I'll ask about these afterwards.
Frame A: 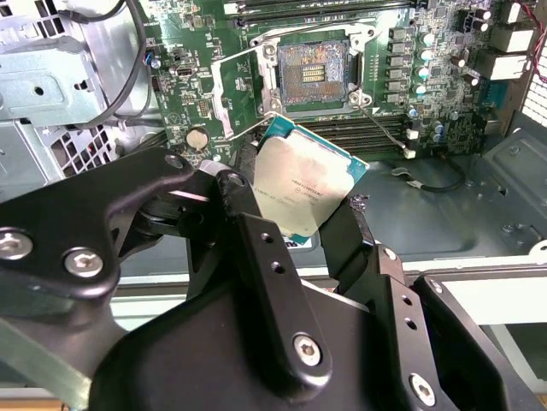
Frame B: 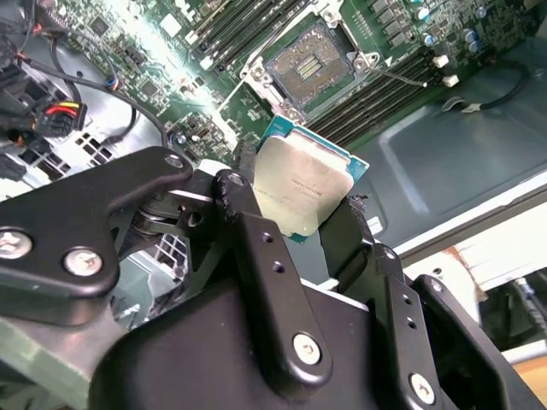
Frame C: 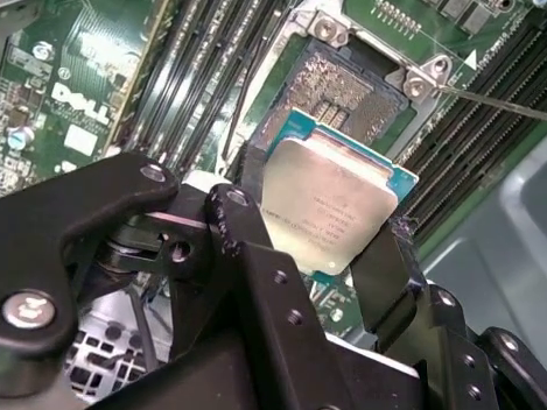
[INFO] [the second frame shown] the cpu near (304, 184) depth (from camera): 14 cm
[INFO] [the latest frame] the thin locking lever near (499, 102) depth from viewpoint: 16 cm
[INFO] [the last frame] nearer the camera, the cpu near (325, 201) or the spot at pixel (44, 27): the cpu near (325, 201)
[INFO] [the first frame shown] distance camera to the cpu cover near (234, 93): 30 cm
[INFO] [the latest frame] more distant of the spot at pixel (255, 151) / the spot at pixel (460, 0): the spot at pixel (460, 0)
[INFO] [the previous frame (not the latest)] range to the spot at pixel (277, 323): 6 cm
